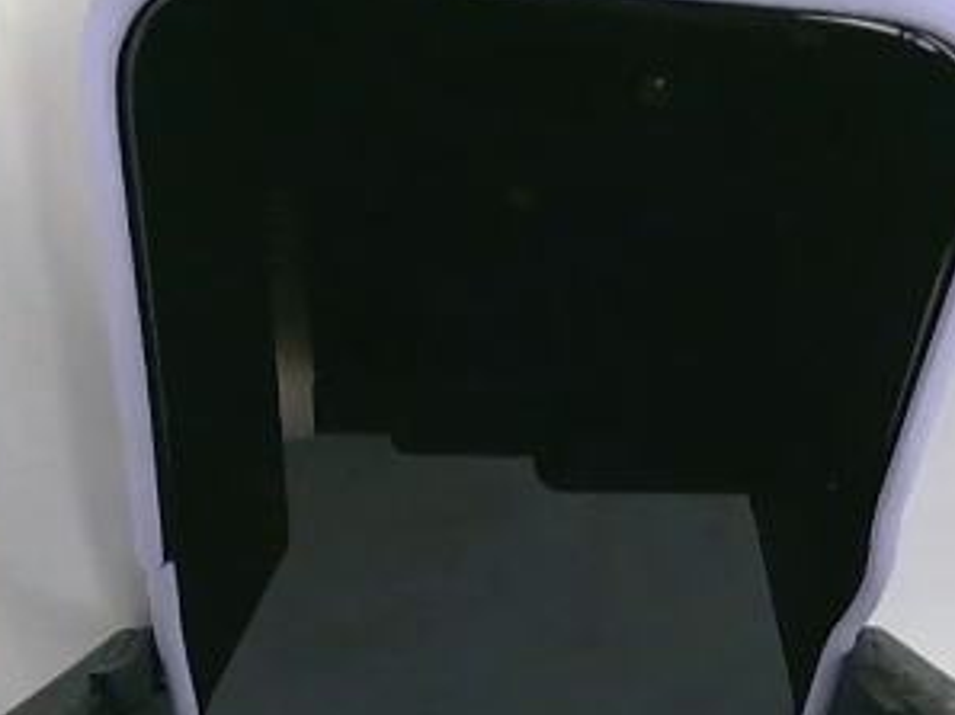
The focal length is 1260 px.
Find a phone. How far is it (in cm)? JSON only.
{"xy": [552, 245], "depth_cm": 10.3}
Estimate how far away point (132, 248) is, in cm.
10.3
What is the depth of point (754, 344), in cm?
10.9
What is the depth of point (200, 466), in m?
0.116
